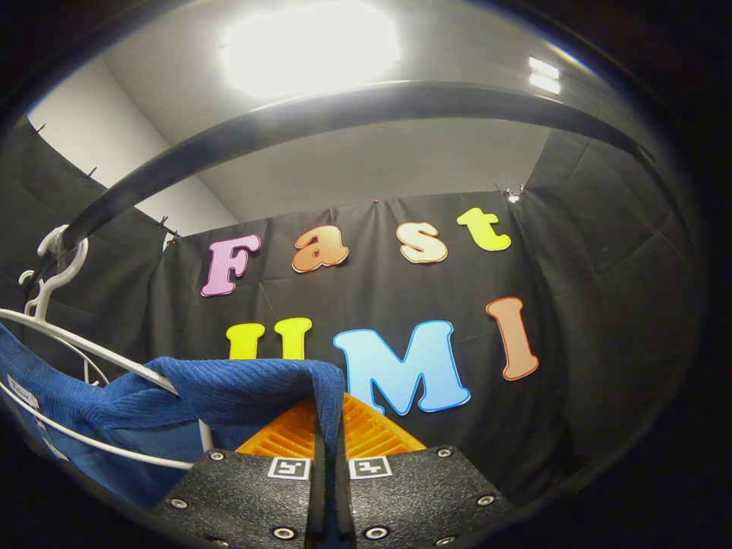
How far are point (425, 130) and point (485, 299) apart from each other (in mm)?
2095

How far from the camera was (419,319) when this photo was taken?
71.4 cm

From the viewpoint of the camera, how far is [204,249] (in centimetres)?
100.5

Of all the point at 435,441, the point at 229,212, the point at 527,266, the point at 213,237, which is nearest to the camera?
the point at 435,441

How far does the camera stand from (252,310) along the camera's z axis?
0.79m

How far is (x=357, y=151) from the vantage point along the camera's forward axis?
85.27 inches

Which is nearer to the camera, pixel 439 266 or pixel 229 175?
pixel 439 266

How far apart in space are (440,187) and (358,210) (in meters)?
2.02

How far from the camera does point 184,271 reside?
92.9 cm

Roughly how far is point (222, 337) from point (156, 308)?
435mm

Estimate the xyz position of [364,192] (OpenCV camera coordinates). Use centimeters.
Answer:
(1.0, -107.4, 269.1)

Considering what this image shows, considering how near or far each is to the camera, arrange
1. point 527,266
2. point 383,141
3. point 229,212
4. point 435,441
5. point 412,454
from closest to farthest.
point 412,454 → point 435,441 → point 527,266 → point 383,141 → point 229,212

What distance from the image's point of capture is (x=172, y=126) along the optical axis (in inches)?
51.42

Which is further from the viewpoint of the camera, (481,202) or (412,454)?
(481,202)

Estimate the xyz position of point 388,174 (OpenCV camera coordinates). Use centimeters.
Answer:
(27.8, -123.6, 246.8)

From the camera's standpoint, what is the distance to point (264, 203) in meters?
2.65

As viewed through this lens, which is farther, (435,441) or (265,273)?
(265,273)

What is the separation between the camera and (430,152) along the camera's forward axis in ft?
7.29

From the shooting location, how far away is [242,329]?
743 millimetres

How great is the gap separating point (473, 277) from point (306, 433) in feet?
2.65

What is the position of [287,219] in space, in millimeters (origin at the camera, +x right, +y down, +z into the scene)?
(-370, -299, 1095)

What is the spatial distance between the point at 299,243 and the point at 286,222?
0.628ft

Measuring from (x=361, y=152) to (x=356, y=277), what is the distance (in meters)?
1.94
